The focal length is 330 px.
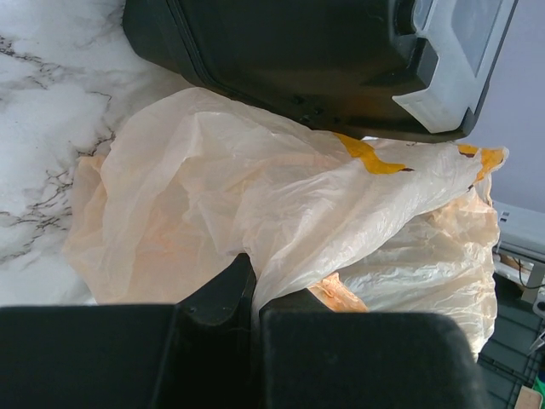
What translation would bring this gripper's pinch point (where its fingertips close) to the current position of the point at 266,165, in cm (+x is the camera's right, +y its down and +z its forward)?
(0.3, -3.9, 1.1)

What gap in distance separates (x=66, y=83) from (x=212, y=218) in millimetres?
161

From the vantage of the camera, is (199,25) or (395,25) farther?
(199,25)

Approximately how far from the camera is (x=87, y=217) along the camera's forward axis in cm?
24.3

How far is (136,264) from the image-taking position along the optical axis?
0.193m

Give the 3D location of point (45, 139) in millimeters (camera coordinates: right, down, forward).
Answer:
(-158, -48, 227)

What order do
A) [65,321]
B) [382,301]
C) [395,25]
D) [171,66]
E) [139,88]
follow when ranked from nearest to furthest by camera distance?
[65,321]
[395,25]
[171,66]
[139,88]
[382,301]

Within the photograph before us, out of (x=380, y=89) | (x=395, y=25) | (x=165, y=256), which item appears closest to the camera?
(x=395, y=25)

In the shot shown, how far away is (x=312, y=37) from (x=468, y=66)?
103mm

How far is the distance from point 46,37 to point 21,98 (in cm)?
4.2

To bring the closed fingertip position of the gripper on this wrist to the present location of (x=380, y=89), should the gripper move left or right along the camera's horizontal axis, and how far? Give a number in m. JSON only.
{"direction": "right", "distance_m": 0.055}

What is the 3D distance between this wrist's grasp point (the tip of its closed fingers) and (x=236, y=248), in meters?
0.022

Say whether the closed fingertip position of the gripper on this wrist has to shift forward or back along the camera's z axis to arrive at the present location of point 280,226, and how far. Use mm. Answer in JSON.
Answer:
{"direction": "back", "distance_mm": 30}

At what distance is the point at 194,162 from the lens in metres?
0.178

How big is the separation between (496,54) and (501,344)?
102.32 inches

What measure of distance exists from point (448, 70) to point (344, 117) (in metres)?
0.092

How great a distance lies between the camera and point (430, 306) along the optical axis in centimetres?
28.8

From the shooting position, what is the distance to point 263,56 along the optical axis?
0.526 feet

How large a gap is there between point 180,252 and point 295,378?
0.157 metres

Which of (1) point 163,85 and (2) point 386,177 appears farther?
(1) point 163,85

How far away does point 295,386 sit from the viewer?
30 millimetres

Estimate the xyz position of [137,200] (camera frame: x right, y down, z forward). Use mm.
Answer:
(-81, -5, 197)

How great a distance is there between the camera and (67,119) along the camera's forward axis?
23.3 centimetres

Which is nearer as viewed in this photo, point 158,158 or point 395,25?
point 395,25

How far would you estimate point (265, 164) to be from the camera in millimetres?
161

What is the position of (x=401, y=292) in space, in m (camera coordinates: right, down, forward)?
(0.112, 0.074, 0.294)

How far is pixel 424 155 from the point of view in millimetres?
179
